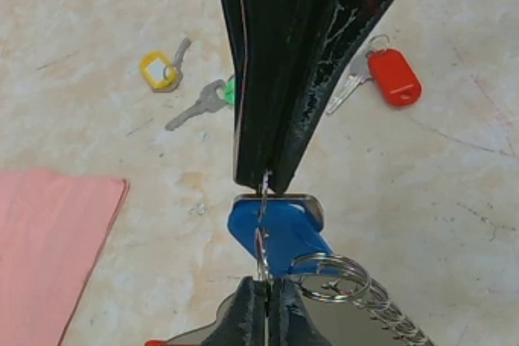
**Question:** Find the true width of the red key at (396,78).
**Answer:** Roughly 0.023 metres.

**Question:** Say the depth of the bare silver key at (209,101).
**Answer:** It's roughly 0.419 metres from the lens.

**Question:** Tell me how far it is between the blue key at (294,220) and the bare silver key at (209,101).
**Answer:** Best guess: 0.278 metres.

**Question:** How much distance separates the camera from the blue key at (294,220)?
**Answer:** I'd say 0.158 metres.

